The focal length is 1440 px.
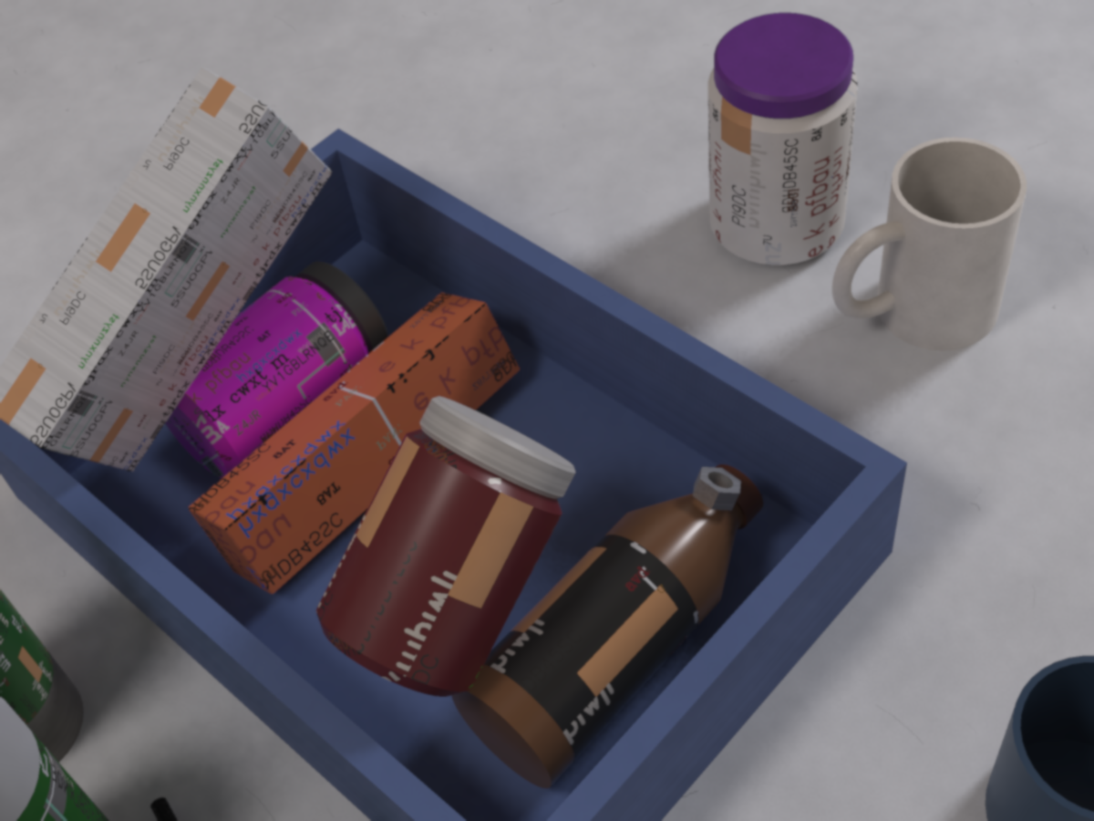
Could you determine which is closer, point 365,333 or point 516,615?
point 516,615

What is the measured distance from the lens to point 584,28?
97.3 centimetres

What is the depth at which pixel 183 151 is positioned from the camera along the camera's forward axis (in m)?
0.64

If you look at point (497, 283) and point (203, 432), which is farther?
point (497, 283)

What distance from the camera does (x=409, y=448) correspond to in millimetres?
586

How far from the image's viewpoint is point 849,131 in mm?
763

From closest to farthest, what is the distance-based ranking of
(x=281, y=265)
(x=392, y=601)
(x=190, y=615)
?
(x=392, y=601) < (x=190, y=615) < (x=281, y=265)

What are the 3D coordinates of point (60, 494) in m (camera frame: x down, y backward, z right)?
(0.040, -0.677, -0.229)

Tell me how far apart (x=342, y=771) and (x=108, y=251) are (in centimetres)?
25.0

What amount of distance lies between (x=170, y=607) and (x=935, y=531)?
366mm

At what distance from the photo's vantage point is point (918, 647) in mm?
668

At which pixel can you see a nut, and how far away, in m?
(717, 488), 0.656 m

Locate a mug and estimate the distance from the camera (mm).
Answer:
[936, 258], 721 mm

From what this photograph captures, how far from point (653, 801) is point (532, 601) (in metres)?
0.13

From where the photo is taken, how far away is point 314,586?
2.354 feet

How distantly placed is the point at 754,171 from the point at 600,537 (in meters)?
0.21

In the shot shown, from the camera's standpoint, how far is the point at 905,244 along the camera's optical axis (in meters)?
0.73

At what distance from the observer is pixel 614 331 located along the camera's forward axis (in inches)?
28.45

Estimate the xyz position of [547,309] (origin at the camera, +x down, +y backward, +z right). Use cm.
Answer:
(-5.3, -75.7, 0.0)
